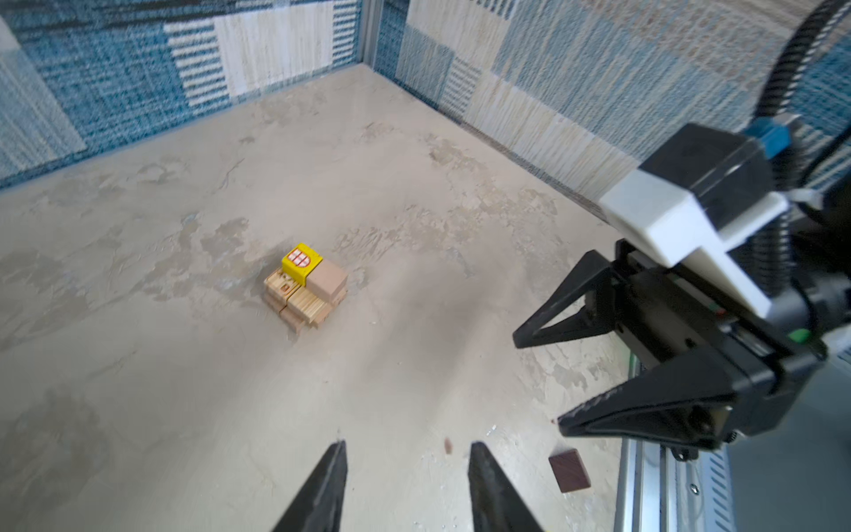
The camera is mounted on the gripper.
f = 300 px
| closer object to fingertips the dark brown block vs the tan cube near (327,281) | The tan cube. |
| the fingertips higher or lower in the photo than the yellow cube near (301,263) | Lower. |
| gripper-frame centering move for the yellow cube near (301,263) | Left: 4 inches and down: 2 inches. |
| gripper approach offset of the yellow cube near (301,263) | 8 inches. |
